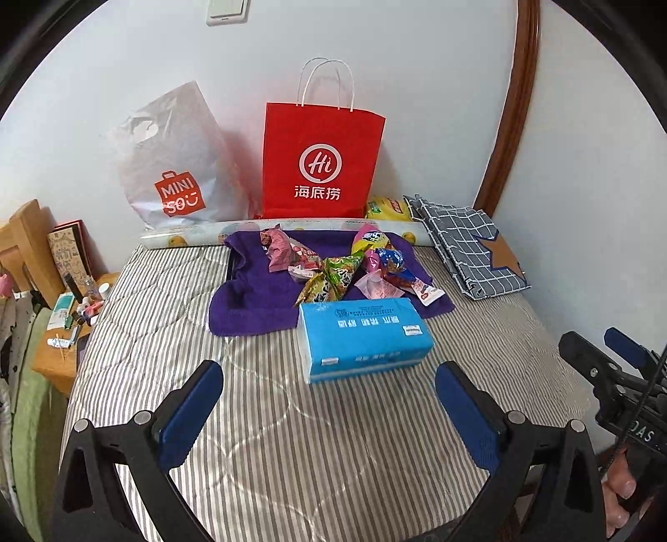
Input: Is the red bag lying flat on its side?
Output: No, the red bag is standing upright.
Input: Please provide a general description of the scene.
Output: A striped, quilted surface holds a purple cloth with several colorful wrapped items on it, and a blue package sits at the front edge of the cloth. Behind them, a white plastic bag and a red bag with white handles stand against a white wall, while a checked folded fabric item lies to the right. Black gripper jaws with dark blue pads reach in from the lower corners.
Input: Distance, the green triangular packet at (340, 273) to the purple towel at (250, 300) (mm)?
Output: 143
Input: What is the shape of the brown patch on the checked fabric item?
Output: The brown patch is shaped like a star.
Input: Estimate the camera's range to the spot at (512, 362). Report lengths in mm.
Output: 349
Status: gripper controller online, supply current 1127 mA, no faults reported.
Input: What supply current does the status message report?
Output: The reported supply current is 1127 mA.
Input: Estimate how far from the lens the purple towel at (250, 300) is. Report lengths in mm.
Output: 376
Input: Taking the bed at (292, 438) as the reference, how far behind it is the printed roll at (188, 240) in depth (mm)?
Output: 201
